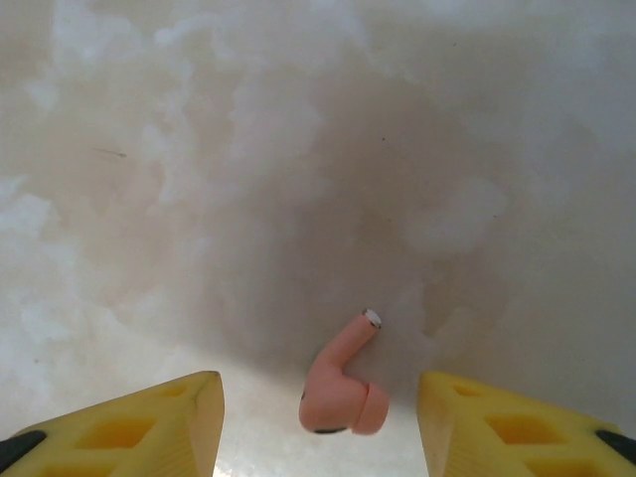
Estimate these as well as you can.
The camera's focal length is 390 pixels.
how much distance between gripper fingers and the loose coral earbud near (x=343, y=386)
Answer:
9mm
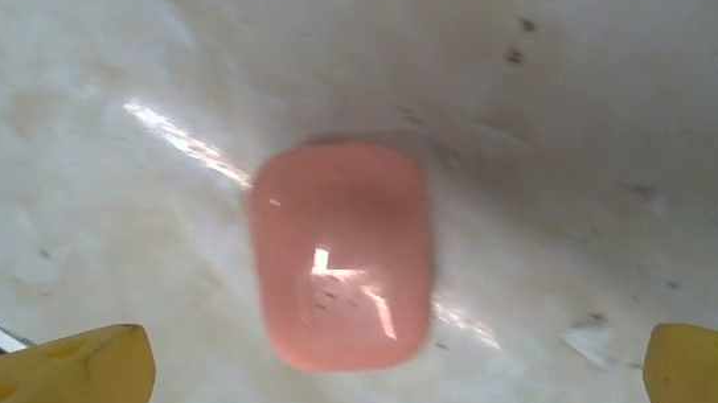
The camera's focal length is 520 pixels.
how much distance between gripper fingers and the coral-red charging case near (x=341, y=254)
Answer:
46mm
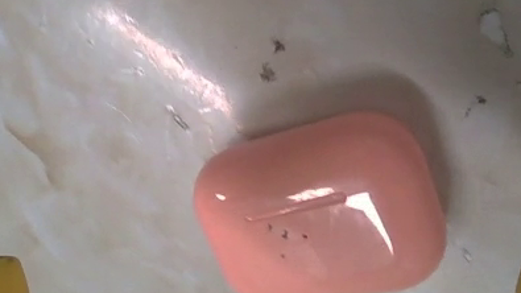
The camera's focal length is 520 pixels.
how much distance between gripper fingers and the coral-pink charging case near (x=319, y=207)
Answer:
28mm
